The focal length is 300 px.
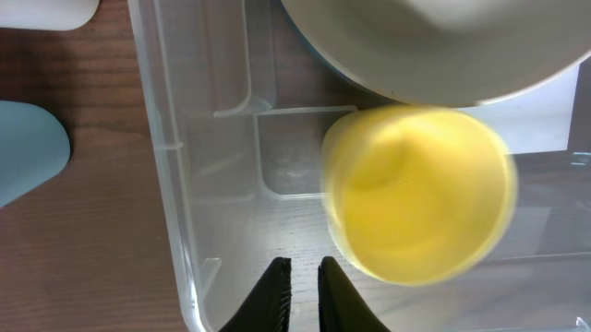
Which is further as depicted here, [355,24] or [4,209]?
[4,209]

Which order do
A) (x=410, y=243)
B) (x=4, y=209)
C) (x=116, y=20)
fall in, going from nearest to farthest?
(x=410, y=243)
(x=116, y=20)
(x=4, y=209)

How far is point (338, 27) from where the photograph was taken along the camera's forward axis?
17.1cm

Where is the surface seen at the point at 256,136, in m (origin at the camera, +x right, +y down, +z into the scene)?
(-0.031, -0.023, 0.227)

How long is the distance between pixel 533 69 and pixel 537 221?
18.3 centimetres

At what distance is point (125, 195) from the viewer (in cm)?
23.8

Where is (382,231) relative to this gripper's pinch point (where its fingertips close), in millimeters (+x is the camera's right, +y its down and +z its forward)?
(48, 2, 69)

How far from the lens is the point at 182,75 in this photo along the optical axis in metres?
0.21

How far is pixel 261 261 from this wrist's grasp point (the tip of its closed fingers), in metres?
0.17

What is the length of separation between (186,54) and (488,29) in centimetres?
18.9

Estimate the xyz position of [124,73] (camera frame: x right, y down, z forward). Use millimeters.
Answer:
(-125, -67, 214)

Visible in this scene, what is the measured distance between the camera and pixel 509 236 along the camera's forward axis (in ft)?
0.84

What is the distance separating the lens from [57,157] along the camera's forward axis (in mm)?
211

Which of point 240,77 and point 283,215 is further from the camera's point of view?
point 283,215

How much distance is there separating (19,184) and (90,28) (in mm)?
113

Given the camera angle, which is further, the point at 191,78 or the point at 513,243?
the point at 513,243

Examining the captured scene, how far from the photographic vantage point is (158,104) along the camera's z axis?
0.22 meters

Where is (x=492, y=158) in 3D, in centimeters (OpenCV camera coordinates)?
(9.1, -0.4, 13.8)

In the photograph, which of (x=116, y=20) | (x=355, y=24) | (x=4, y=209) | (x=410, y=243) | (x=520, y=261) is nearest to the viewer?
(x=410, y=243)

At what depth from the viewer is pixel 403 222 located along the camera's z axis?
0.549ft

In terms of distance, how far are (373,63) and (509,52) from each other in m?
0.06

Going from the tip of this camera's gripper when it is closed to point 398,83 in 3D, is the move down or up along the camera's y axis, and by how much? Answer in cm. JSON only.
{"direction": "up", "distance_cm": 7.2}

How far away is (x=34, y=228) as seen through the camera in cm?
24.3

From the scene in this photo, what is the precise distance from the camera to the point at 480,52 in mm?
154

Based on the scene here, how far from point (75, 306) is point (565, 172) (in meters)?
0.43

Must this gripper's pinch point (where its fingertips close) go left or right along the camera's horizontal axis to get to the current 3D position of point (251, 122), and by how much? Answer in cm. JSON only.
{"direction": "left", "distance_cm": 3.3}

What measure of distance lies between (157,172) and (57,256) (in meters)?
0.12
